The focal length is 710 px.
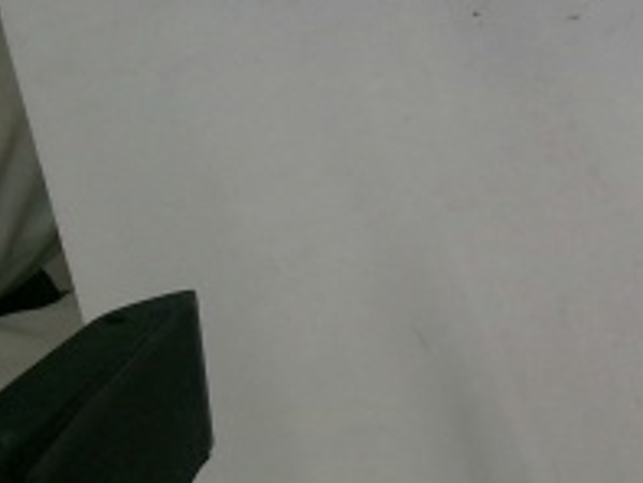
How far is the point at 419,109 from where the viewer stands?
0.29 m

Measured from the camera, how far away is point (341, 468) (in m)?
0.25

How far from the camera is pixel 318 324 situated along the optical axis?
26.6 cm

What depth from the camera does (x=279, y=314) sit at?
0.27m

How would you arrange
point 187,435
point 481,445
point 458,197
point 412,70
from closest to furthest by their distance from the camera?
point 187,435 → point 481,445 → point 458,197 → point 412,70

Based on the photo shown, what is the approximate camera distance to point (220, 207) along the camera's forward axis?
0.29m

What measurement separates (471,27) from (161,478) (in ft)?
0.83

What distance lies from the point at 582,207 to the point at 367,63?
107 mm

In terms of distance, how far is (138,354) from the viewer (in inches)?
3.27

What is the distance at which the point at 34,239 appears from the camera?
1.721 ft

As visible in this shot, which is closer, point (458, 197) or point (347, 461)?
point (347, 461)

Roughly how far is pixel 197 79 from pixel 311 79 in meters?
0.05

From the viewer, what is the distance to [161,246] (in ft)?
0.95

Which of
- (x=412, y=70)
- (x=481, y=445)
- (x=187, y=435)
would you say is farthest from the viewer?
(x=412, y=70)

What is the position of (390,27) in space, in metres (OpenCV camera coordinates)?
(0.030, -0.090, 0.304)

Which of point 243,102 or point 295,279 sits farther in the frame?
point 243,102

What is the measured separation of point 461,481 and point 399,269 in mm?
80

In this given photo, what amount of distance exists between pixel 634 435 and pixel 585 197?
0.09m

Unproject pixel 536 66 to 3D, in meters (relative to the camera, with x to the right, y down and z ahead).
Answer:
(0.089, -0.072, 0.285)

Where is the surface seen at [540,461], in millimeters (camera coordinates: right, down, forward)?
(75, 76, 232)

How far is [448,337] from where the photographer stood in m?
0.25

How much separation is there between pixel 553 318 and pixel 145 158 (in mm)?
173

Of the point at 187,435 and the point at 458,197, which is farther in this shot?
the point at 458,197
